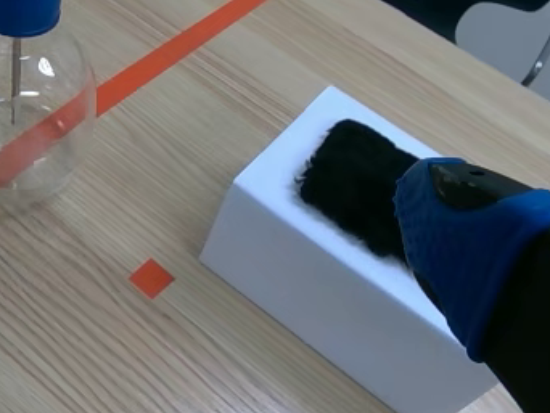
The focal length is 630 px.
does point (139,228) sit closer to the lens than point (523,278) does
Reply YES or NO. NO
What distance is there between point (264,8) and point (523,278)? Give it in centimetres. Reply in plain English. I'd say 49.2 cm.
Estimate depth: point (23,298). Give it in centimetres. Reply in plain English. Somewhere near 32.5 cm.
